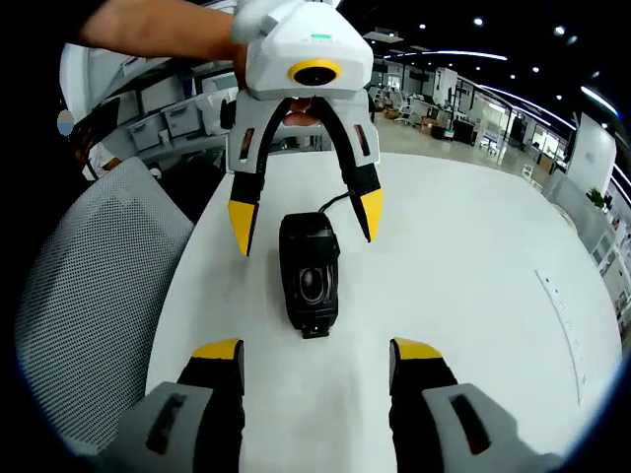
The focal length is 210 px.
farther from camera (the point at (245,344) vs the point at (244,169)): point at (245,344)
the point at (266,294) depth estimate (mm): 211
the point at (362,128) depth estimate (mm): 135
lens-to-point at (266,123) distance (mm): 124
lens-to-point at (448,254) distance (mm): 248
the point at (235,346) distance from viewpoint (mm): 91
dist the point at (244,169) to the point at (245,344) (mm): 152
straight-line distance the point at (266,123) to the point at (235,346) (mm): 140
